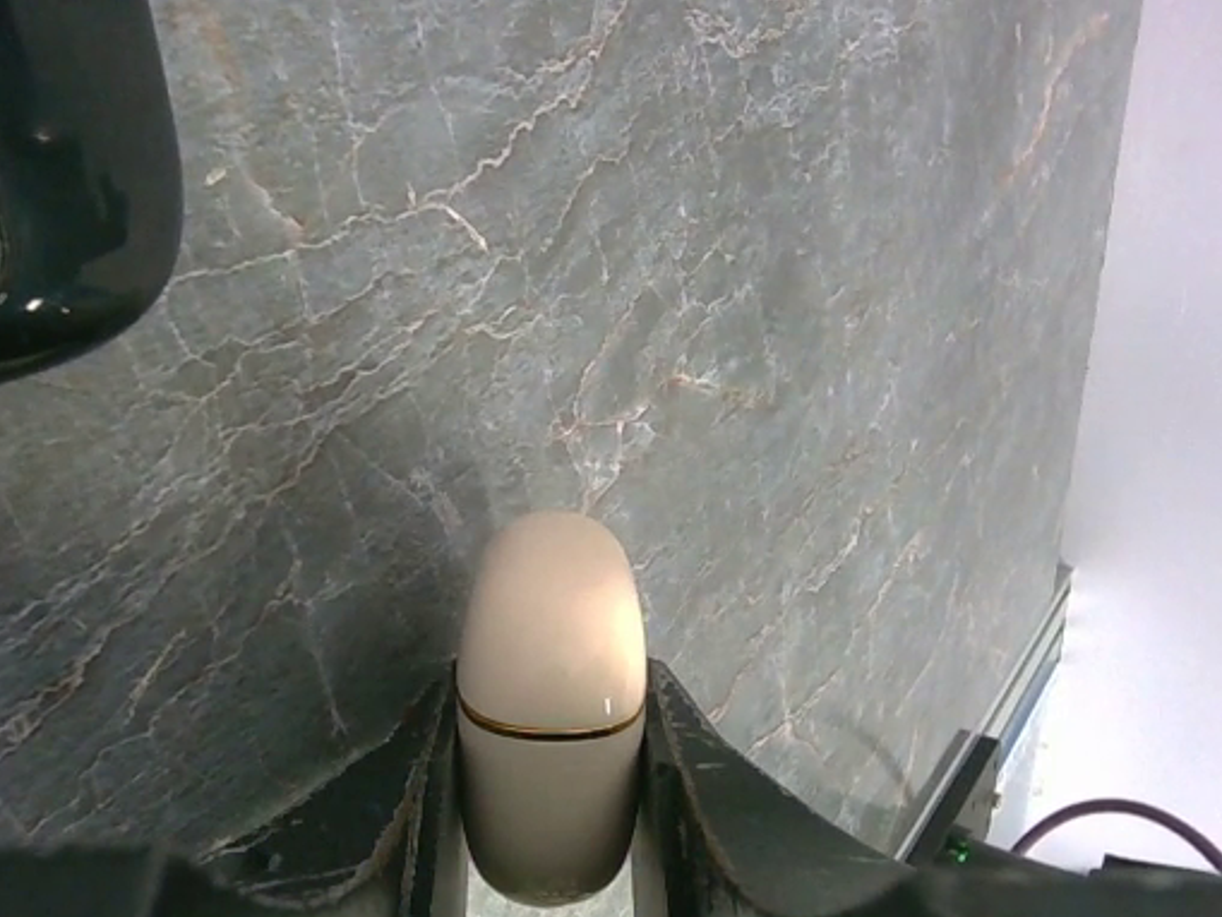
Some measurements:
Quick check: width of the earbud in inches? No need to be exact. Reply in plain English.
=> The span of the earbud from edge to edge is 1 inch.
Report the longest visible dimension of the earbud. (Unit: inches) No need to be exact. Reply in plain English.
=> In the real world, the longest dimension of the earbud is about 2 inches.
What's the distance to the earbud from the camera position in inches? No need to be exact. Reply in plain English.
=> The distance between the lens and the earbud is 4 inches.
